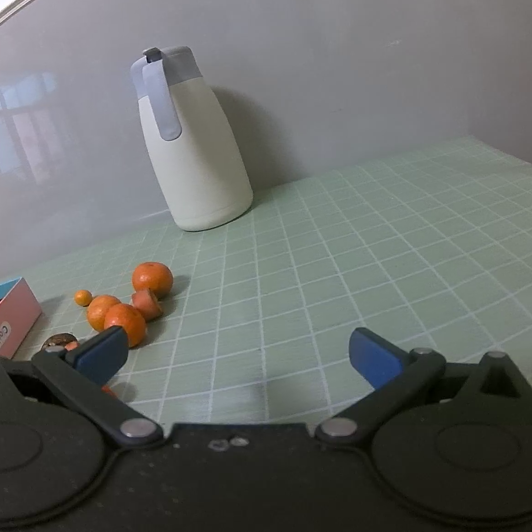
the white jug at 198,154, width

About 124 mm.

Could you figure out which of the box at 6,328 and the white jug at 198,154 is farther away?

The white jug.

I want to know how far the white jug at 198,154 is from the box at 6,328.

About 336 mm.

